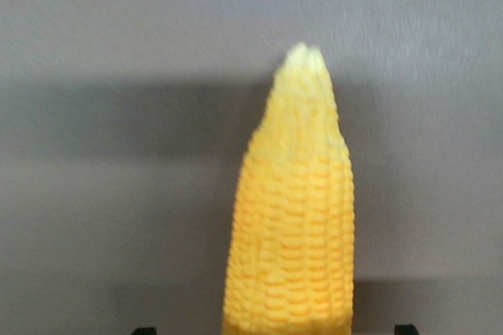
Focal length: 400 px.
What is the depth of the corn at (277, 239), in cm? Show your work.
Physical size ≈ 4.2 cm
Edge pixels: (232, 237), (352, 243)
Size in the image = sqrt((352 - 232)^2 + (243 - 237)^2) = 120 px
Distance = focal length * physical size / size in the image = 400 * 4.2 / 120 = 14.0 cm
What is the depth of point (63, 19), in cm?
13.6
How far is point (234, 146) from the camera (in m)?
0.149
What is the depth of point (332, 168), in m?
0.131
